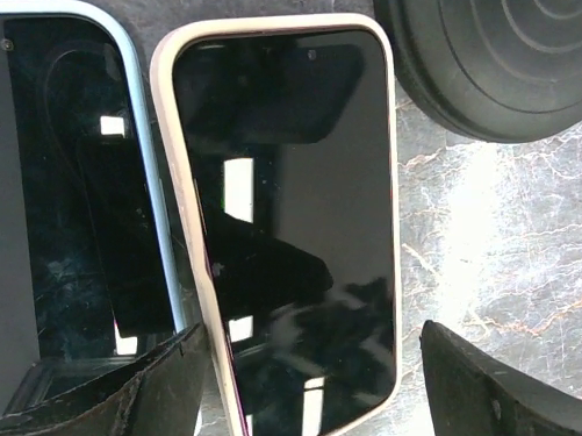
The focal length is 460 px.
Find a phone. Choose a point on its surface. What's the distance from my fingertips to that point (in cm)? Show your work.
Where the fingertips would meet: pixel (315, 332), depth ≈ 14.9 cm
Phone: pixel (275, 105), depth ≈ 13.6 cm
Ahead = object depth - fingertip depth = 13.6 - 14.9 = -1.3 cm
Right of the fingertips ≈ -1.2 cm
Down from the fingertips ≈ -6.9 cm
Straight-line distance = √(ahead² + right² + down²) = √((-1.3)² + (-1.2)² + (-6.9)²) = 7.1 cm
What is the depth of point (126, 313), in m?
0.15
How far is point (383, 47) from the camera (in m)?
0.14
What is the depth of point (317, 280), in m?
0.16
